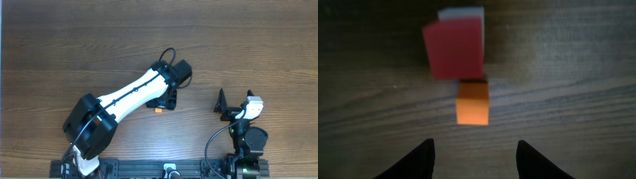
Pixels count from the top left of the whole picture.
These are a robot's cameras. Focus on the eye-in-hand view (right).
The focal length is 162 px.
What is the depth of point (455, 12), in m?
0.107
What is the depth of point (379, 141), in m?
0.191
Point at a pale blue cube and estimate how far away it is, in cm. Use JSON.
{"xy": [462, 12], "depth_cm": 10.7}
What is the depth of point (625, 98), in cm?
14.2
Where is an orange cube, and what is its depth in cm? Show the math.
Location: (472, 103)
Opposite edges: (455, 102), (489, 102)
Span in the image = 489 - 455 = 34 px
Physical span ≈ 2.5 cm
Distance = focal length · physical span / span in the image = 162 · 2.5 / 34 = 11.9 cm
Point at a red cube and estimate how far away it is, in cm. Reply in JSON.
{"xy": [454, 47], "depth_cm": 7.5}
